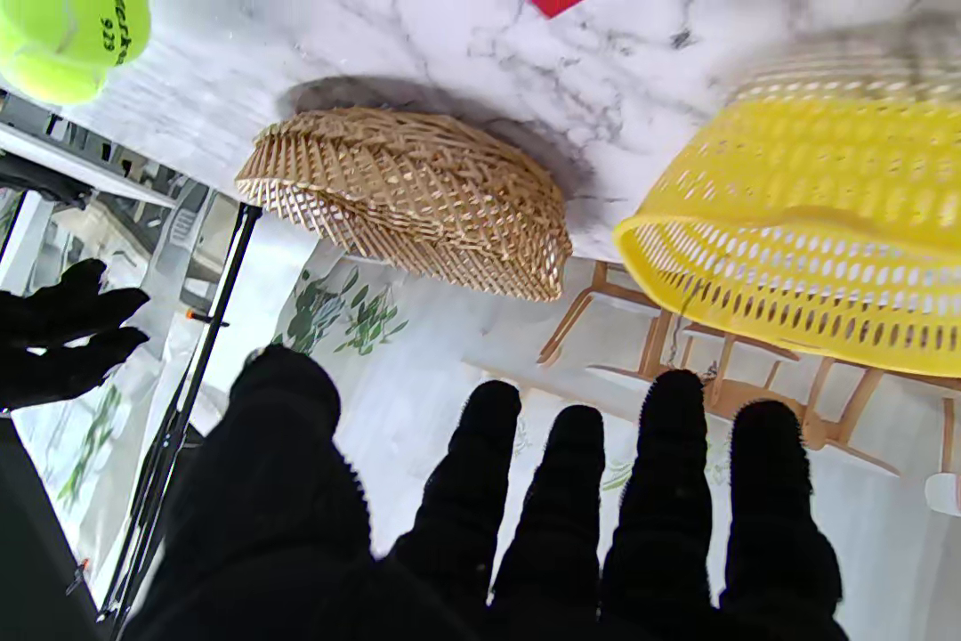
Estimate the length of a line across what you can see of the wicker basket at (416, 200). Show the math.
Actual size ≈ 25.2 cm
Edge pixels: (255, 139), (568, 238)
Size in the image = sqrt((568 - 255)^2 + (238 - 139)^2) = 328 px
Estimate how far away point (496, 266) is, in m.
0.485
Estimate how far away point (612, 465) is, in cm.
68.9
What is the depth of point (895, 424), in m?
0.623
